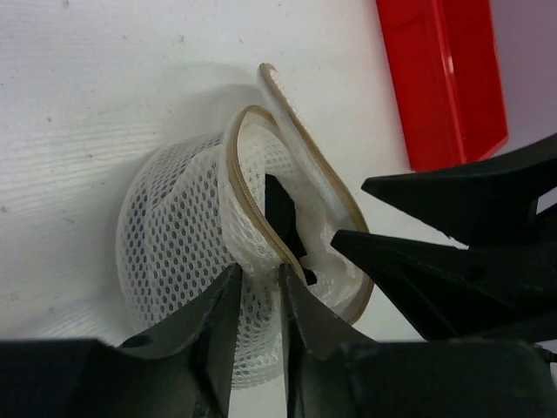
[request] Let me know the depth of the bag at pixel (196, 215). Measure in inches.
[reply] ~6.3in
[request] The bag at pixel (196, 215) - right of the hand or not?
[reply] no
